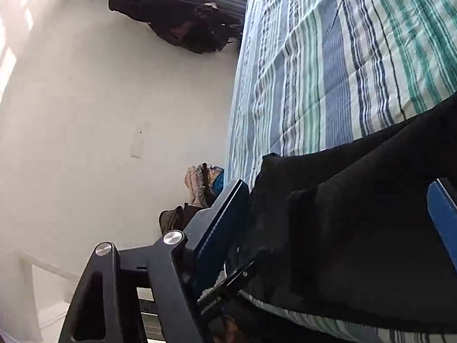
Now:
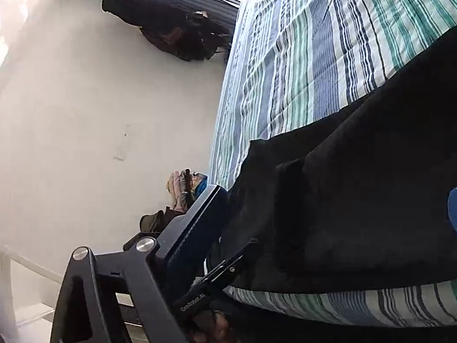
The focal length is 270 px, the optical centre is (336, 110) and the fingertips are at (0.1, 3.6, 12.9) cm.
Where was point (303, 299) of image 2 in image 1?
[320, 319]
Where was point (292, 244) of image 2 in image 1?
[306, 274]
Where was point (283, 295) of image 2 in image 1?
[301, 314]
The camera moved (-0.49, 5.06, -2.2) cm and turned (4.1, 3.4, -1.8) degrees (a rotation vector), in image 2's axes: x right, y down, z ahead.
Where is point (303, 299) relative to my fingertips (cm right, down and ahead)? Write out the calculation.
Same point in image 1: (320, 319)
Lens distortion: too large to triangulate
Depth by eye ≈ 24.4 cm
Right of the camera ≈ -3.6 cm
Down from the camera ≈ 21.0 cm
Offset = (right, down, depth) − fingertips = (-3.6, 21.0, 24.4) − (0.1, 3.6, 12.9) = (-3.7, 17.4, 11.5) cm
Is that point where the fingertips would close? no
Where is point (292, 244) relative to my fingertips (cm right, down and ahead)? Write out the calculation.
Same point in image 1: (306, 274)
Lens distortion: too large to triangulate
Depth by eye ≈ 24.3 cm
Right of the camera ≈ -4.3 cm
Down from the camera ≈ 13.5 cm
Offset = (right, down, depth) − fingertips = (-4.3, 13.5, 24.3) − (0.1, 3.6, 12.9) = (-4.4, 9.9, 11.4) cm
Is that point where the fingertips would close? no
